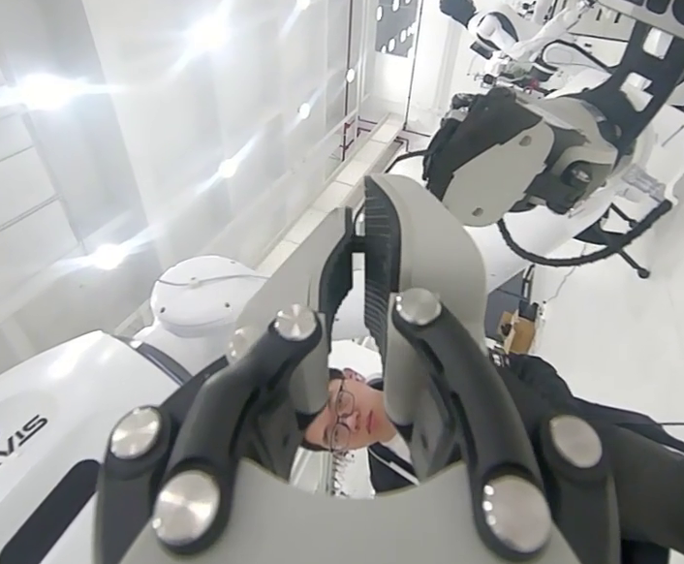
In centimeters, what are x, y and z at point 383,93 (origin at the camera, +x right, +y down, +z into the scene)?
(70.9, -320.3, 685.1)

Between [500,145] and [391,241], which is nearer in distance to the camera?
[391,241]

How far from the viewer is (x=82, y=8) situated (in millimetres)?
3088

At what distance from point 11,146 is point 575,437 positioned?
4291 mm

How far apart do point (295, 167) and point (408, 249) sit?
619.5cm

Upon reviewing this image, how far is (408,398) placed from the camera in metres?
0.095

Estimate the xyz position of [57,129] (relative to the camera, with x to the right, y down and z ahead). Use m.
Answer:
(-2.358, -1.284, 3.489)

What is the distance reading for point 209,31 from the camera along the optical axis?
3.989 meters

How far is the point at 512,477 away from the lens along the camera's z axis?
0.066m

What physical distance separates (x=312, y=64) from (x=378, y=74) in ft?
5.477

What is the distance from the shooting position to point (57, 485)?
13.34 inches

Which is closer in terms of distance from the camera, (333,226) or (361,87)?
(333,226)

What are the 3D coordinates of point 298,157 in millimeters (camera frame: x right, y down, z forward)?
(-609, -1832, 6079)

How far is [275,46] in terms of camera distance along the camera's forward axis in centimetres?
483.5

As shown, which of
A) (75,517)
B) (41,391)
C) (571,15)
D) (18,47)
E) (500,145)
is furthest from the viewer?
(18,47)

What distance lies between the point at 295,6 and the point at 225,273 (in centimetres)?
553.6

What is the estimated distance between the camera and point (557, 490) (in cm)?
6.9

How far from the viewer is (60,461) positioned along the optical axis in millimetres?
344

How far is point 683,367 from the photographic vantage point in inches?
69.34

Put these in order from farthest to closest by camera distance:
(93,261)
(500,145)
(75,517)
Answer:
(93,261), (75,517), (500,145)

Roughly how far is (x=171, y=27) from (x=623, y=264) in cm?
414.0

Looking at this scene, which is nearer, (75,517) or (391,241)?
(391,241)
